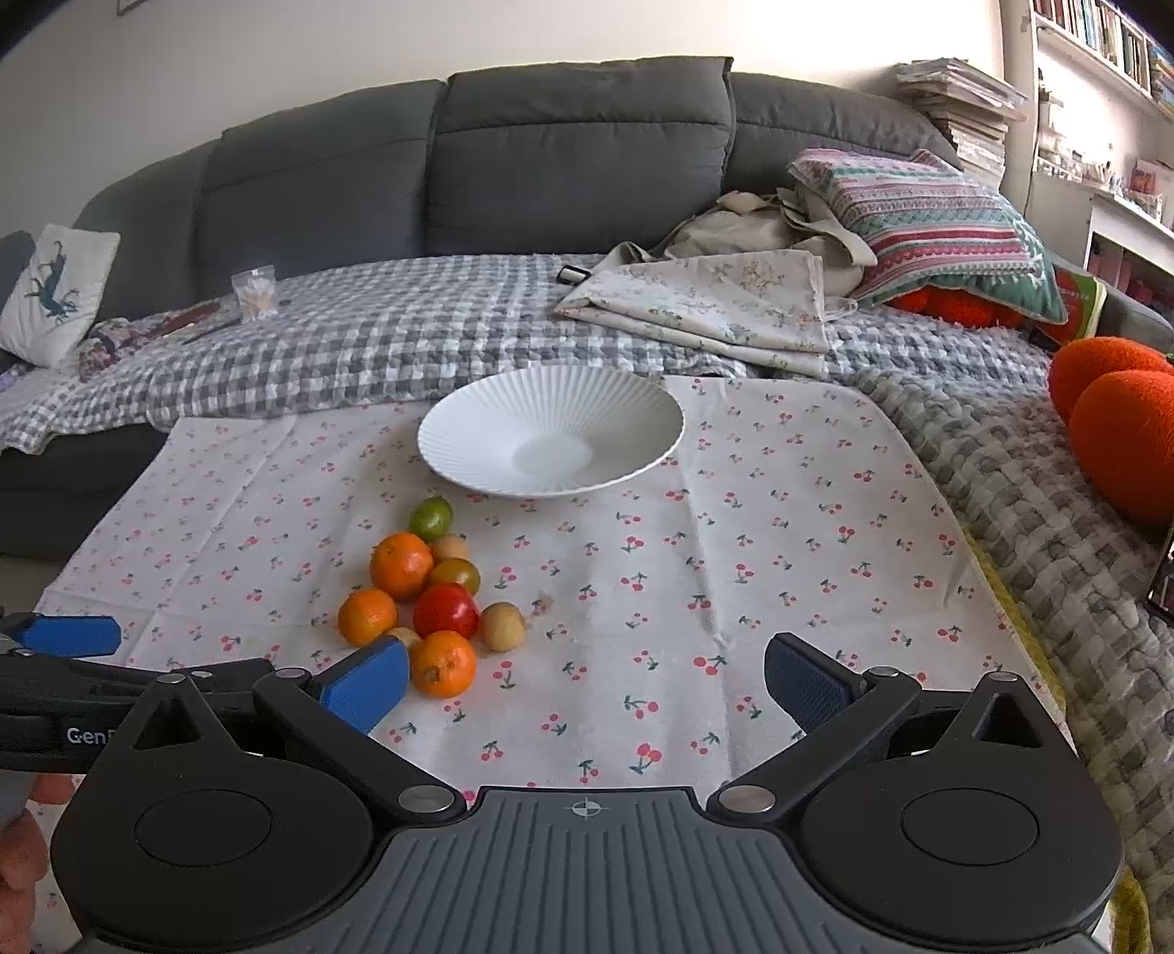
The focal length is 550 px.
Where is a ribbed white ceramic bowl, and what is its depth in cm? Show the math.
Position in the image: (551, 430)
Edge pixels: (419, 452), (682, 411)
Size in pixels = sqrt((682 - 419)**2 + (452 - 411)**2) = 266 px
Real size ~ 21.4 cm
Depth = focal length * real size / size in pixels = 550 * 21.4 / 266 = 44.2 cm
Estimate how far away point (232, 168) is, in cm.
88.5
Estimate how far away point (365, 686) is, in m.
0.103
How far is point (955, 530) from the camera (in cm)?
33.2
